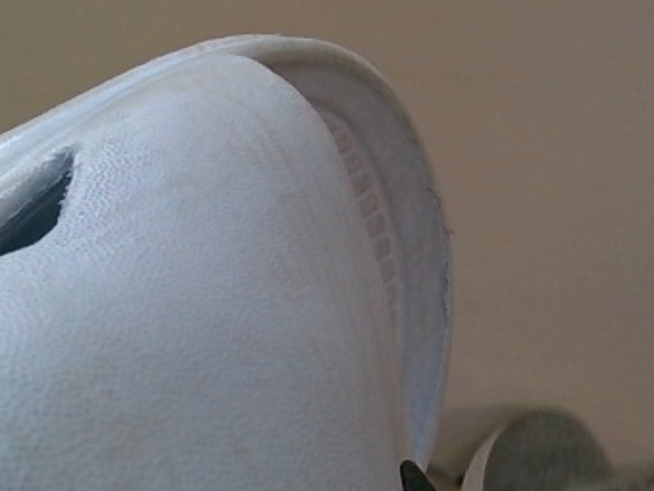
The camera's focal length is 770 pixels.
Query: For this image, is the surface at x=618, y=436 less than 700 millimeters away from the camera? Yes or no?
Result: yes
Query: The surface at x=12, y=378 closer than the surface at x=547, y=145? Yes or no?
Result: yes
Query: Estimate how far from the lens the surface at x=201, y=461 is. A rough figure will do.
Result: 63 millimeters
